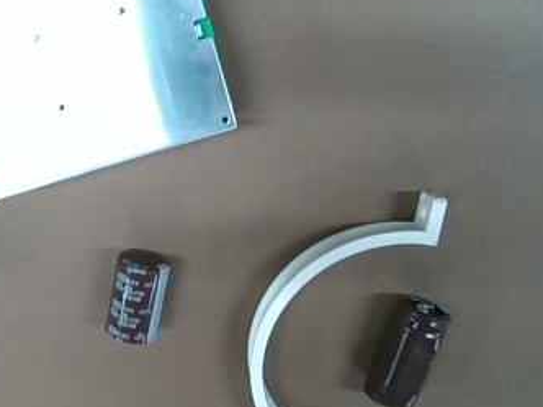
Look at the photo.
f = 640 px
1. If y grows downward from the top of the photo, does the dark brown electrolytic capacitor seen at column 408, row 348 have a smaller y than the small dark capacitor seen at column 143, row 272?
no
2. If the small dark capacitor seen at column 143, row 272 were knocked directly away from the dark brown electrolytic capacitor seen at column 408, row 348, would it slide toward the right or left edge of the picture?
left
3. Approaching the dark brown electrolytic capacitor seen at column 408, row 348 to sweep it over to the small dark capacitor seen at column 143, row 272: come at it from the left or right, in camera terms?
right
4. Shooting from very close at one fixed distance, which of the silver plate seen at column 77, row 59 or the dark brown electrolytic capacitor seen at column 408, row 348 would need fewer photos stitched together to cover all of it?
the dark brown electrolytic capacitor
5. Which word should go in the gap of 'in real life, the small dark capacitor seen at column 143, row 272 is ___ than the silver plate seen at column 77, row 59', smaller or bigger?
smaller
